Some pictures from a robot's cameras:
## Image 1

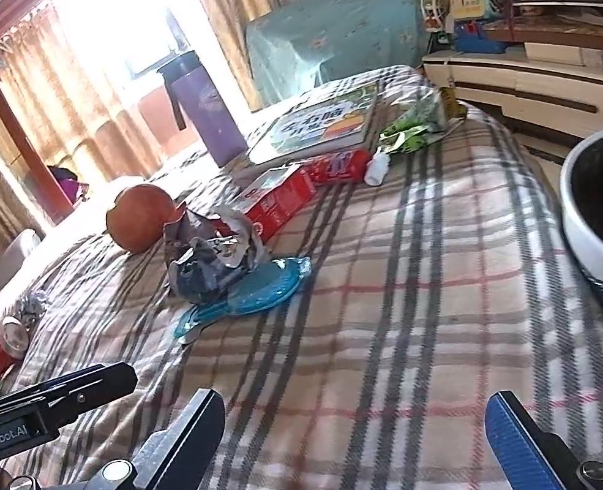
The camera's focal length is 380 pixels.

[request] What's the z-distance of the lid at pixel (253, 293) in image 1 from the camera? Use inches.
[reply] 9.2 inches
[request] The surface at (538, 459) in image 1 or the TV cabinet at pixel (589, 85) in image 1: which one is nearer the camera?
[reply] the surface at (538, 459) in image 1
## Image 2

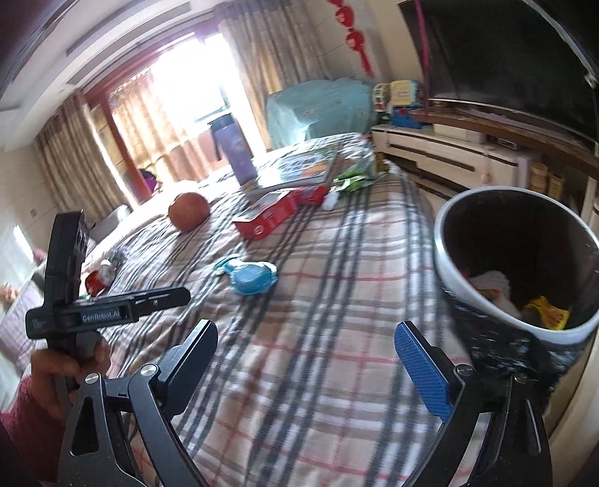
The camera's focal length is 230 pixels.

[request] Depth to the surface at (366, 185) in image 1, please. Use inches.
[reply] 12.6 inches
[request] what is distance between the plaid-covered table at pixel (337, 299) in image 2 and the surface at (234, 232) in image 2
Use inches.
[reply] 9.0 inches
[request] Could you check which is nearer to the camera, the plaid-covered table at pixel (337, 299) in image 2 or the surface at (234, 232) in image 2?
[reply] the plaid-covered table at pixel (337, 299) in image 2
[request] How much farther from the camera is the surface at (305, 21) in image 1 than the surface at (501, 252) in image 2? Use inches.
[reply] 63.4 inches
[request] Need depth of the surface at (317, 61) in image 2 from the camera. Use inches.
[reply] 75.9 inches
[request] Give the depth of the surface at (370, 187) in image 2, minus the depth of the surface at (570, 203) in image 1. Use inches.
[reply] 6.5 inches
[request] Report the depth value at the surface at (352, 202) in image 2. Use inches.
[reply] 12.0 inches
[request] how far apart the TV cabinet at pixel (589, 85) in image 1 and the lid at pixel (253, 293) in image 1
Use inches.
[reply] 45.6 inches
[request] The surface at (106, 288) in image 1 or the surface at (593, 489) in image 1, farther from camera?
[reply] the surface at (106, 288) in image 1
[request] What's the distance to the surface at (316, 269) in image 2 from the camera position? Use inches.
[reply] 9.0 inches
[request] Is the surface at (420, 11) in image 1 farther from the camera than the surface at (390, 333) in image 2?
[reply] yes
